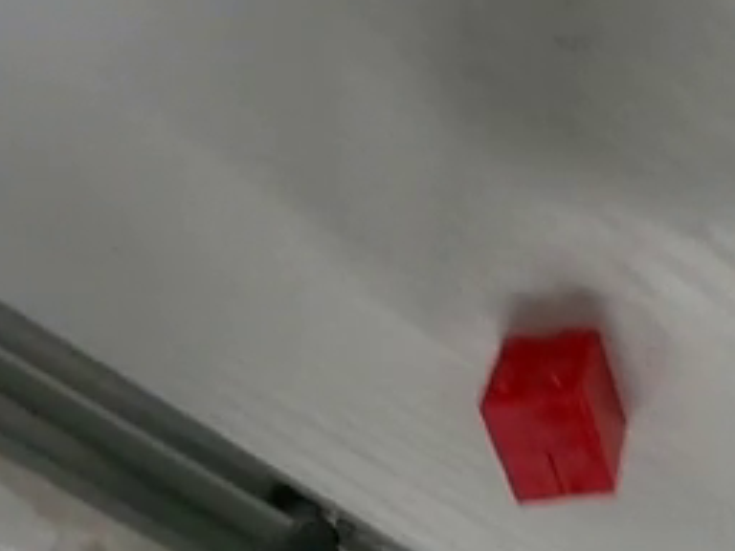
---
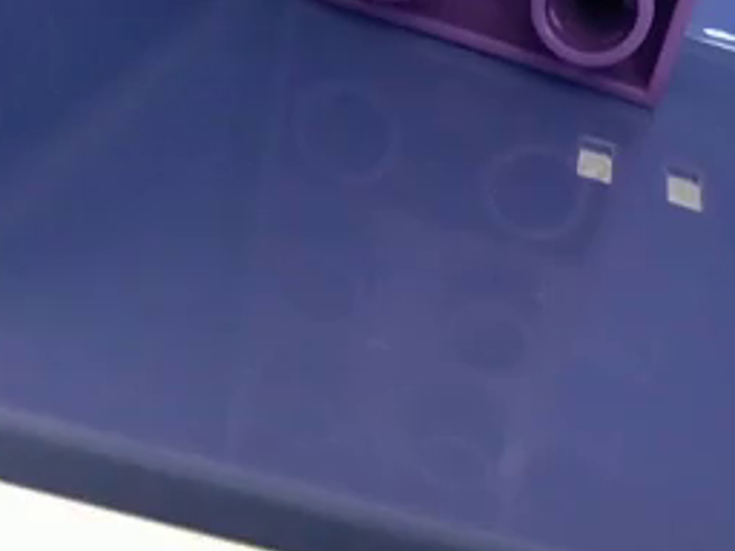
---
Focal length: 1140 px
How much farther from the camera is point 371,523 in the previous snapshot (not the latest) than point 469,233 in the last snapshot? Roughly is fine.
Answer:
125 mm
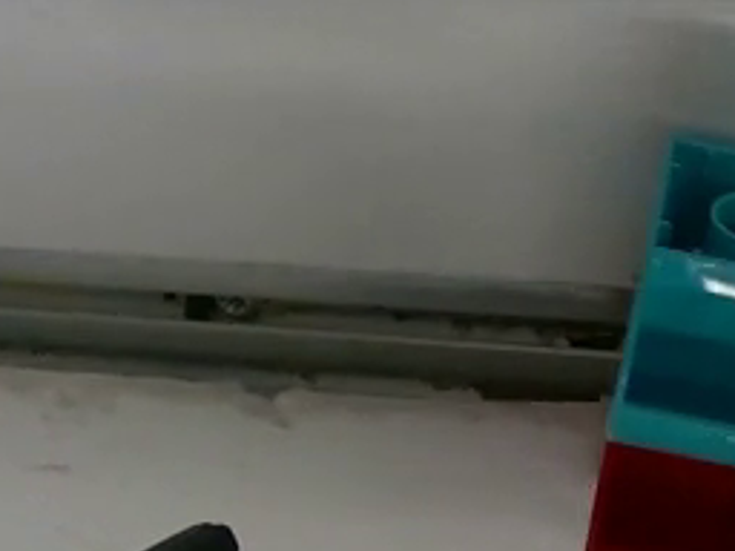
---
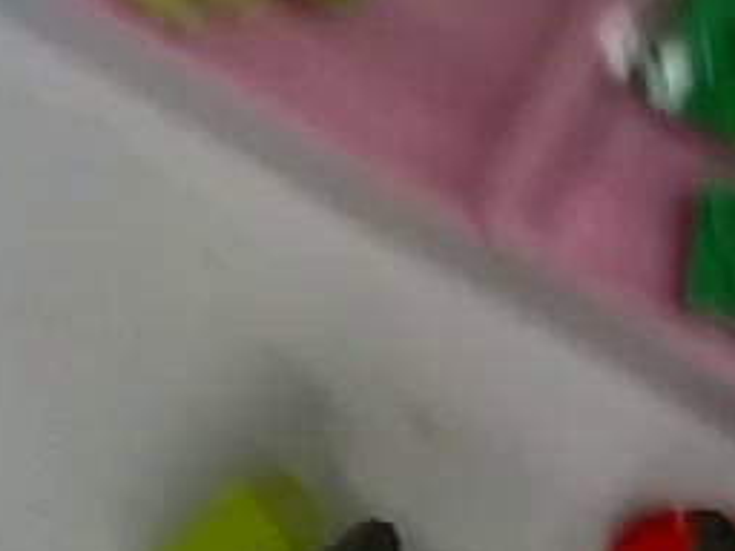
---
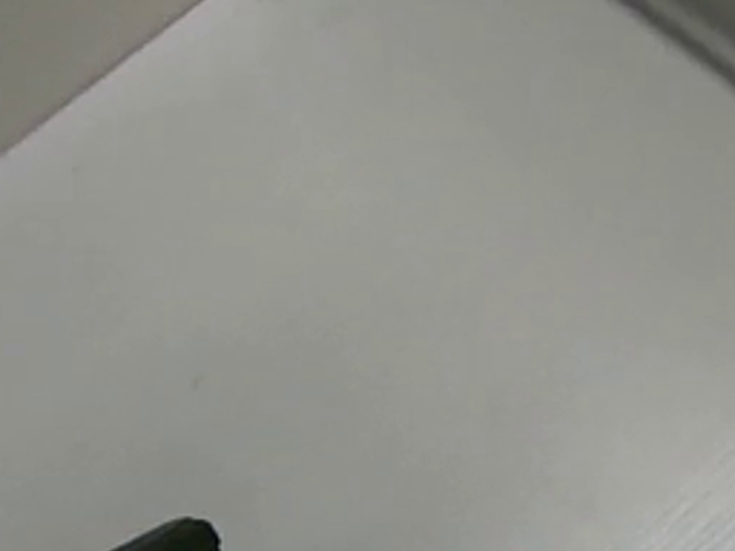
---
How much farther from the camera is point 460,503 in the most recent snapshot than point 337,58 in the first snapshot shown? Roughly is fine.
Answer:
295 mm
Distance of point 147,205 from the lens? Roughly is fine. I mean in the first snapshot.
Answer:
179 mm
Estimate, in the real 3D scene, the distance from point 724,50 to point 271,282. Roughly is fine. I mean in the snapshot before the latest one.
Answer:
129 mm
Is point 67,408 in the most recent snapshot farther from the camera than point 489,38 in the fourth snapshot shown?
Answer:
yes
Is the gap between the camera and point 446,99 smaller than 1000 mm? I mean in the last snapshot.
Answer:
yes
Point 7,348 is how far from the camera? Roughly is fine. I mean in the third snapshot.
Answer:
304 mm
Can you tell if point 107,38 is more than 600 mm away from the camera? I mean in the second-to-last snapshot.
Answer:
no
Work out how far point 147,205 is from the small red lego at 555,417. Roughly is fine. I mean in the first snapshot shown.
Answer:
69 mm
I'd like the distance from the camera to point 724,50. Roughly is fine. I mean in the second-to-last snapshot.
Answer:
262 mm
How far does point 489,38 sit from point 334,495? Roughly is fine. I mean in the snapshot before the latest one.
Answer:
123 mm
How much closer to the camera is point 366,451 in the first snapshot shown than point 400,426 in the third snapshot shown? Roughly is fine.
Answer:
79 mm
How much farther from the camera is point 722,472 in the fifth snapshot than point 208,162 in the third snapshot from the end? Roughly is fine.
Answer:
179 mm
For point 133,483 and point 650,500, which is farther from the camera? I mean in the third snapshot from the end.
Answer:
point 133,483
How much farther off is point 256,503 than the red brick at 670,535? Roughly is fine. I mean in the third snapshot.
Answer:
104 mm
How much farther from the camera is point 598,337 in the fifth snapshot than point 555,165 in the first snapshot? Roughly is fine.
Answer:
315 mm
